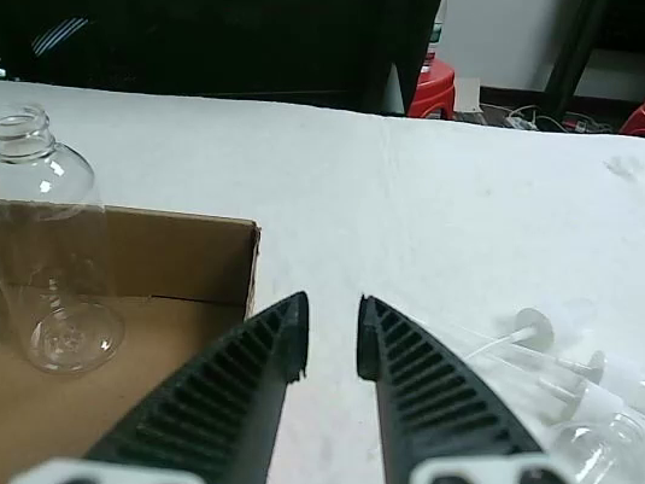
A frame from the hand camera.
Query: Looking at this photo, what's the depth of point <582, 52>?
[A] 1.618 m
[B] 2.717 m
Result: [A] 1.618 m
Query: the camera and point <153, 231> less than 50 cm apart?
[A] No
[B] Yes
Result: [B] Yes
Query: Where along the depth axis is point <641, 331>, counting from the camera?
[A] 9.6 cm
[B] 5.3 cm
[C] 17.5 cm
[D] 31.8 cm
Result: [D] 31.8 cm
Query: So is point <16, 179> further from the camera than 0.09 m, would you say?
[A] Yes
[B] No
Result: [A] Yes
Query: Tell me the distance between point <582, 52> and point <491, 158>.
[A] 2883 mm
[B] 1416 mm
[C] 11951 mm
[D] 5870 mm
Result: [B] 1416 mm
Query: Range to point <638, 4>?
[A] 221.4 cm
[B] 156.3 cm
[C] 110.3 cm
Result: [B] 156.3 cm
